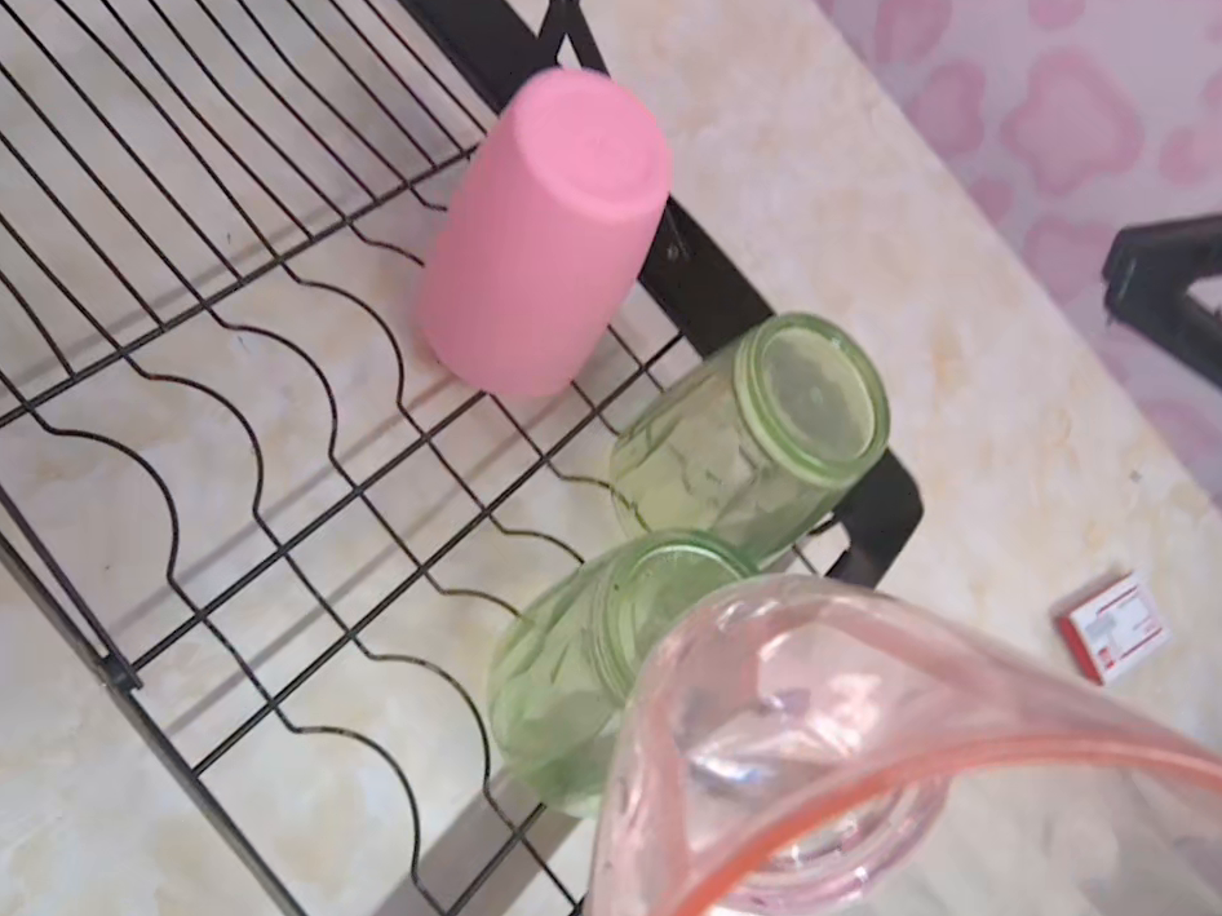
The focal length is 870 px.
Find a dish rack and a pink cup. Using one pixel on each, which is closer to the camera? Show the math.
Dish rack: pixel (102, 151), depth ~ 35.5 cm
Pink cup: pixel (541, 248), depth ~ 29.5 cm
Compare the depths: 29.5 < 35.5
Closer: pink cup
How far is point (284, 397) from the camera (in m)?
0.341
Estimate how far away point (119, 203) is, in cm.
34.3
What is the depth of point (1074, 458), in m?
0.531
